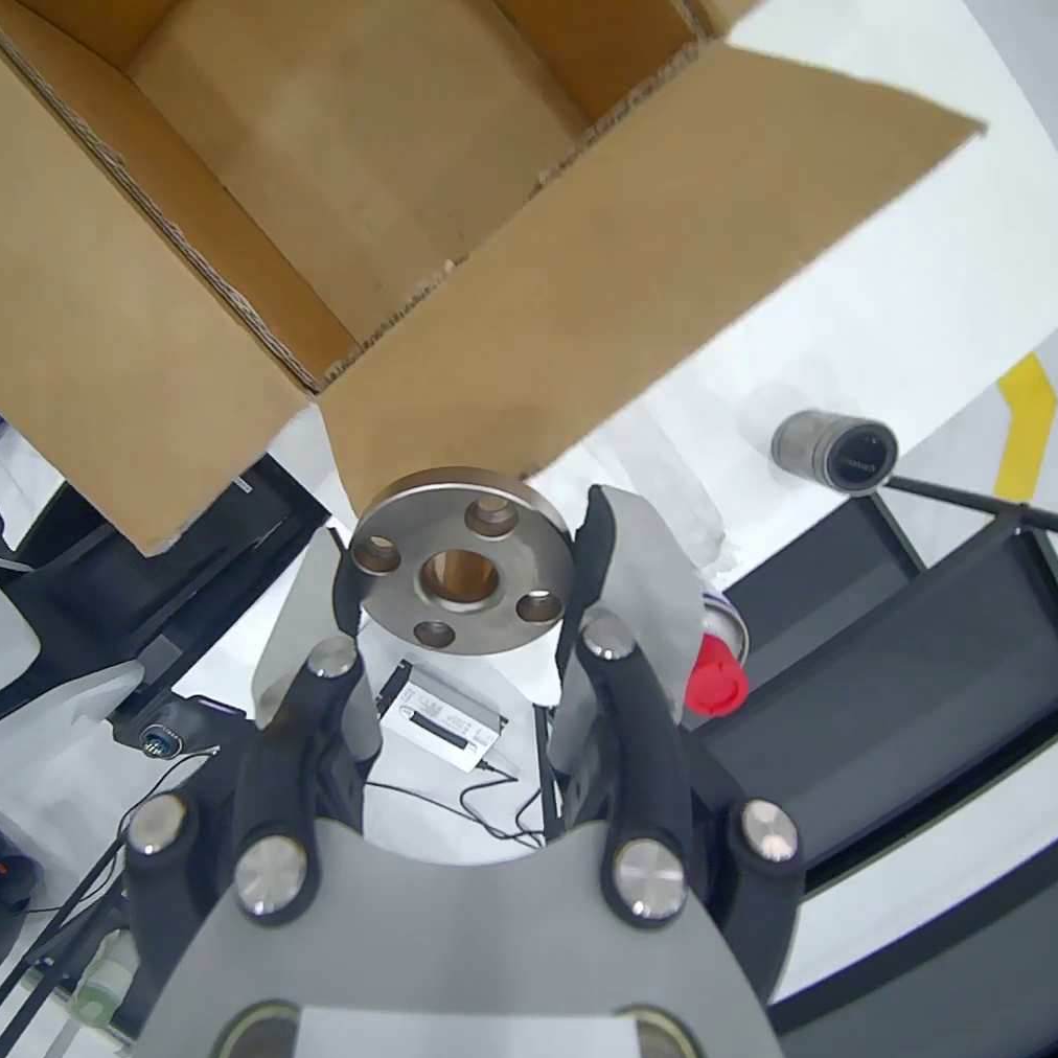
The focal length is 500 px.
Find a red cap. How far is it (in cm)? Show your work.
Location: (718, 684)
Endpoints: (708, 716), (730, 650)
Size in the image = √((730 − 708)² + (716 − 650)²) = 70 px
Actual size ≈ 3.5 cm
Depth = focal length × actual size / size in the image = 500 × 3.5 / 70 = 25.0 cm
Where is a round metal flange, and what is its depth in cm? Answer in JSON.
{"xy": [462, 557], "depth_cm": 12.6}
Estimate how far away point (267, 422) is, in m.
0.248
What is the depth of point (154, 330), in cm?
23.4
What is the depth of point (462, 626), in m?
0.131
